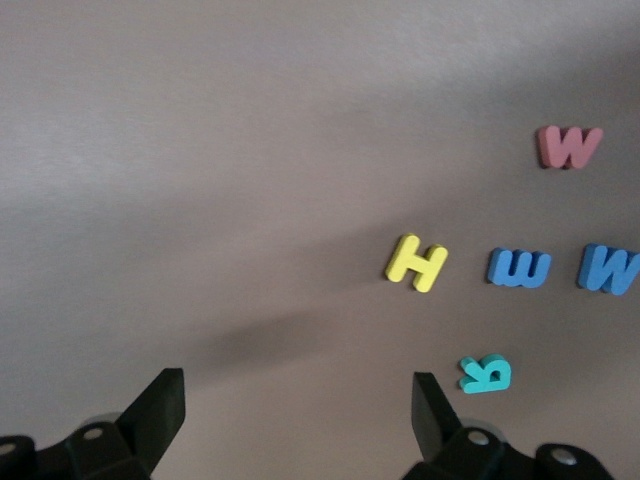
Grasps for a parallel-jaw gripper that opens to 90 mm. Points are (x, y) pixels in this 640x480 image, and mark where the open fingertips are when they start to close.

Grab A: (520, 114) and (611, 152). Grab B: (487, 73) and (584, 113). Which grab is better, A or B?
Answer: A

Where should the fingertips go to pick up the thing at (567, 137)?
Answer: [[555, 184], [573, 108]]

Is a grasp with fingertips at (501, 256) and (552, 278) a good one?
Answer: No

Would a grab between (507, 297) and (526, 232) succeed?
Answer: Yes

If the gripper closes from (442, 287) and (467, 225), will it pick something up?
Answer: No

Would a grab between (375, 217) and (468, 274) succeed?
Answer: Yes

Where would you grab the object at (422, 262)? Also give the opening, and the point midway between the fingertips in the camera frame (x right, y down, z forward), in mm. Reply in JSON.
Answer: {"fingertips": [[378, 246], [449, 275]], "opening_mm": 52, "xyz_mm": [58, 11, 247]}

